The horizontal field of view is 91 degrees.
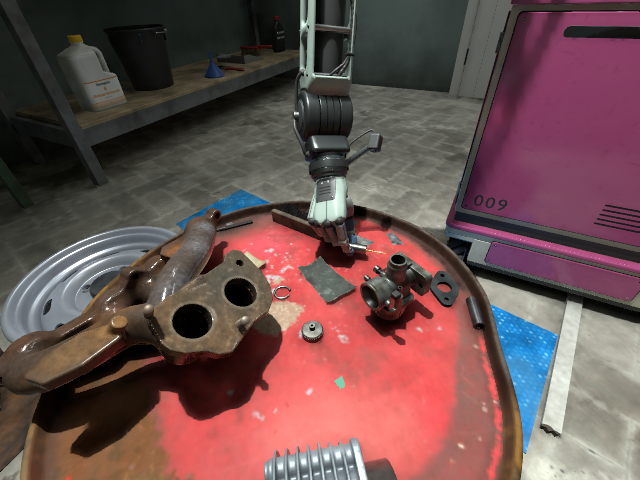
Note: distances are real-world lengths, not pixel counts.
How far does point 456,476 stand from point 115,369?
15.82 inches

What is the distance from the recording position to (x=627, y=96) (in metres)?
0.522

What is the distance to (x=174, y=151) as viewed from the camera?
5.295ft

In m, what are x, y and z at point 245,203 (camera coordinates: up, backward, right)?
(0.140, -1.195, -0.285)

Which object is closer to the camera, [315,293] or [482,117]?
[315,293]

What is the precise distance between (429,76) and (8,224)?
252.2 cm

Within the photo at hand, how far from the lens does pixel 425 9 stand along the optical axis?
81.58 inches

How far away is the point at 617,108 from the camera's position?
0.536 m

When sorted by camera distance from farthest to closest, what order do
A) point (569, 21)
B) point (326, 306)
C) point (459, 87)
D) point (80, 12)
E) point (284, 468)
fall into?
point (459, 87)
point (80, 12)
point (569, 21)
point (326, 306)
point (284, 468)

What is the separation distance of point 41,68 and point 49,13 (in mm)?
743

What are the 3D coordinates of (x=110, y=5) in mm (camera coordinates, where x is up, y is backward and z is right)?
(1284, -1711, -1147)

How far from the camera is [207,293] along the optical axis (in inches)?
13.68

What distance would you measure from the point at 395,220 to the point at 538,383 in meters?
0.443

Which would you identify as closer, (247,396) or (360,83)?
(247,396)

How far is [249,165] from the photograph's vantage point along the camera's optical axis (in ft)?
4.783

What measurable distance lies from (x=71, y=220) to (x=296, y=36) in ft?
7.402

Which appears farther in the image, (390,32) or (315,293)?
(390,32)

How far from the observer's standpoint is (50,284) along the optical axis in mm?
739

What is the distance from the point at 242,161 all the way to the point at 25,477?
4.411 feet

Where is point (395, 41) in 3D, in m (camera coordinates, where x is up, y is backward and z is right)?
(1.434, -2.258, 0.545)

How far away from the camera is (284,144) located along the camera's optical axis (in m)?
1.638

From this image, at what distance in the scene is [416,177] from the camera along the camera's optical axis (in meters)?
1.316

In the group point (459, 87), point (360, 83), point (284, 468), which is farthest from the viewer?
point (360, 83)
